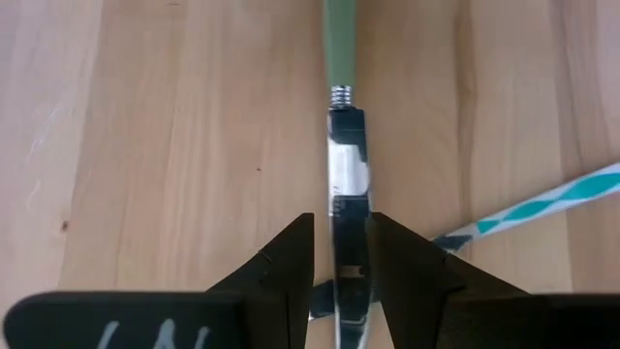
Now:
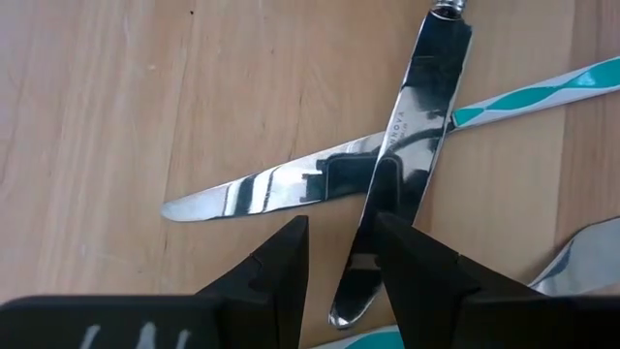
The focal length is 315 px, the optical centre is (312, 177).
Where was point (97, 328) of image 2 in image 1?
on the gripper
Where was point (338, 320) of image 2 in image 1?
out of view
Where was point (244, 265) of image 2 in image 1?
on the gripper
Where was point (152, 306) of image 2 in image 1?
on the gripper
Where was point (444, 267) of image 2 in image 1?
on the gripper
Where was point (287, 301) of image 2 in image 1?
on the gripper
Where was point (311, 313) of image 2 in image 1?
out of view
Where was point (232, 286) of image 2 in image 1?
on the gripper
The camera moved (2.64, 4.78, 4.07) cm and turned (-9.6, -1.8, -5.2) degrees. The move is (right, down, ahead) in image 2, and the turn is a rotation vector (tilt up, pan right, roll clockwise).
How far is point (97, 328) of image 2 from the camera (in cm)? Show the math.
Same point in image 1: it moves with the camera, so can't triangulate
Estimated depth ~ 3.6 cm
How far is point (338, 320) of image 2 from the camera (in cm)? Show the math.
Same point in image 1: out of view, so can't triangulate
Estimated depth ~ 11.8 cm
